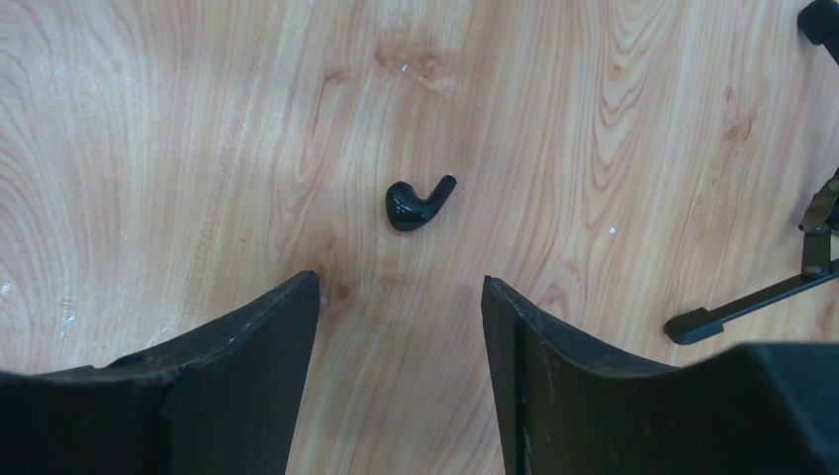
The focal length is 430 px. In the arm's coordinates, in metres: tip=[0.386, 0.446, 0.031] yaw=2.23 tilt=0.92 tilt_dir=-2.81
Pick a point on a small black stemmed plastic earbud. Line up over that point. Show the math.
Small black stemmed plastic earbud: pixel (412, 210)
Going straight down, the gripper lands at: (385, 281)
Gap right in the image ~ 0.007 m
Gap up in the image ~ 0.026 m
Image right, in the arm's axes = (cos(yaw), sin(yaw)) = (cos(2.23), sin(2.23)) = (-0.612, 0.790)
Image up, in the arm's axes = (-sin(yaw), cos(yaw)) = (-0.790, -0.612)
Move = gap right * image right + gap up * image up = 0.007 * (-0.612, 0.790) + 0.026 * (-0.790, -0.612) = (-0.025, -0.010) m
Goal = tip + move = (0.386, 0.446) + (-0.025, -0.010) = (0.361, 0.436) m
Length of the move = sqrt((-0.025)**2 + (-0.010)**2) = 0.027 m
Lined up to begin with (within 0.02 m)? 0.027 >= 0.02, so no
